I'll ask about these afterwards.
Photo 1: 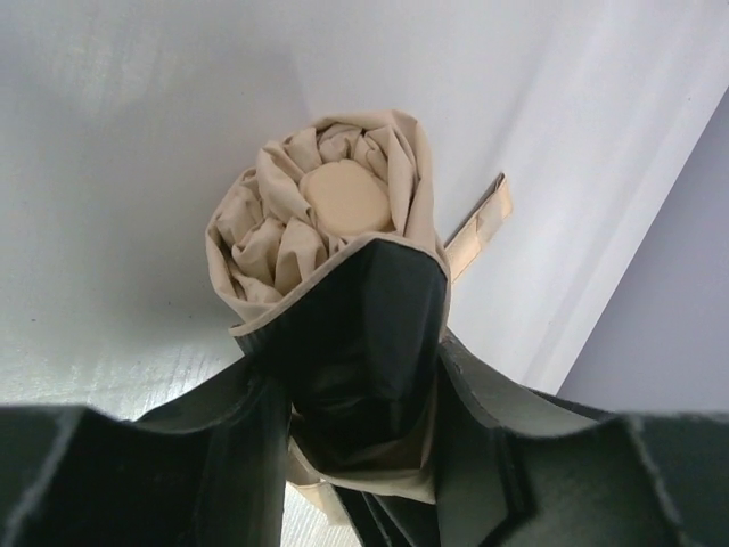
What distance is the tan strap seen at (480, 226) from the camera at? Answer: around 23.5 centimetres
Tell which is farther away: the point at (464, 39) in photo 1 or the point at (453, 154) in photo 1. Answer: the point at (453, 154) in photo 1
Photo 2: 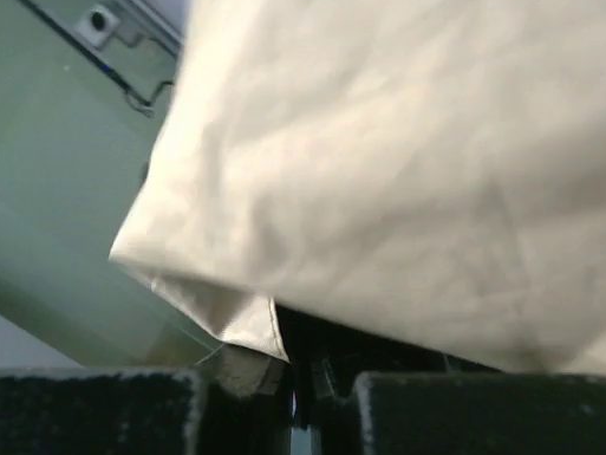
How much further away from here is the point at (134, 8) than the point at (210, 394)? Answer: around 59.3 centimetres
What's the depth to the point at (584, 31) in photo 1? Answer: around 22.1 centimetres
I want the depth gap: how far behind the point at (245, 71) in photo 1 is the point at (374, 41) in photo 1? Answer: around 2.4 centimetres
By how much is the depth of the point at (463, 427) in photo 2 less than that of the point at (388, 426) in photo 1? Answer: 6.9 centimetres
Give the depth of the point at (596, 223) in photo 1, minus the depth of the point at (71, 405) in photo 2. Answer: 37.2 centimetres
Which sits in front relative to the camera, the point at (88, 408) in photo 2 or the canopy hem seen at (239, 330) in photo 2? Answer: the point at (88, 408) in photo 2
